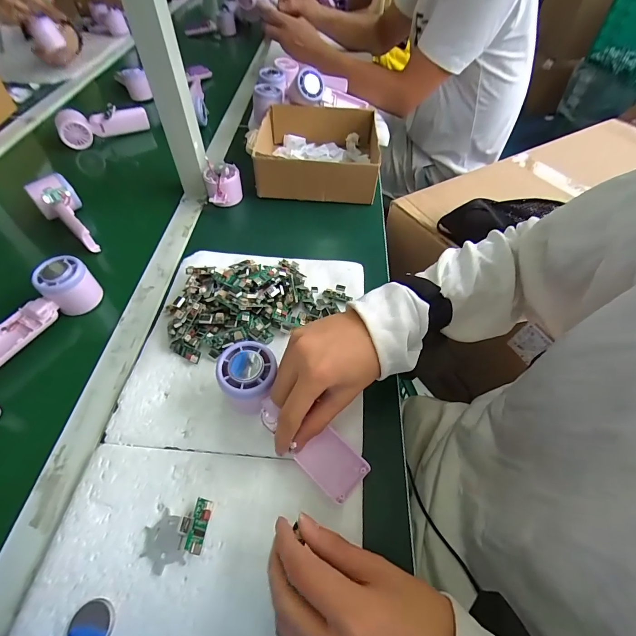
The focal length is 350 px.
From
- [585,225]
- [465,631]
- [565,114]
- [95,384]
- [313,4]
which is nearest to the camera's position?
[465,631]

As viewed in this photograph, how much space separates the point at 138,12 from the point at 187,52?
88.8 centimetres

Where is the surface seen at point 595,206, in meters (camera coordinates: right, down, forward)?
(0.225, -0.091, 0.283)

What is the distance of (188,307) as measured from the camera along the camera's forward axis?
39.5cm

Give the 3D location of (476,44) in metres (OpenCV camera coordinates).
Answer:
(0.305, -0.526, 0.674)

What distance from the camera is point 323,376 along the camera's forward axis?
273 millimetres

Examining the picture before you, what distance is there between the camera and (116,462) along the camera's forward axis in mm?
319

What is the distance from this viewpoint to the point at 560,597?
0.796 ft

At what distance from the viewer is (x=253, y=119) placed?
0.674 m

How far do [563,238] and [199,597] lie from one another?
0.413 m

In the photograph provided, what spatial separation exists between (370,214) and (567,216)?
316 mm

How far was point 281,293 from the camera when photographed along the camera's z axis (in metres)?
0.416

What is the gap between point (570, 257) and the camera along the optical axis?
302 mm

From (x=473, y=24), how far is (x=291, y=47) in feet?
1.290

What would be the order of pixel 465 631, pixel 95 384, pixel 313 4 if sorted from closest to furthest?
pixel 465 631 → pixel 95 384 → pixel 313 4

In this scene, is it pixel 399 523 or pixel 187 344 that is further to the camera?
pixel 399 523

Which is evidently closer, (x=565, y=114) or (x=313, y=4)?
(x=313, y=4)

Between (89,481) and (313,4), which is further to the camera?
(313,4)

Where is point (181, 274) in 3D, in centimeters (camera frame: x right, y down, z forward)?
(-18.2, -5.8, 46.6)

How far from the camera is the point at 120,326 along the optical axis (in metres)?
0.430

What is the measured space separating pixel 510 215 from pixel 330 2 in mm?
1013

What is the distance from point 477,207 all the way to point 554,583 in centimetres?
44.2

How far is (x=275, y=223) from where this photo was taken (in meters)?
0.596
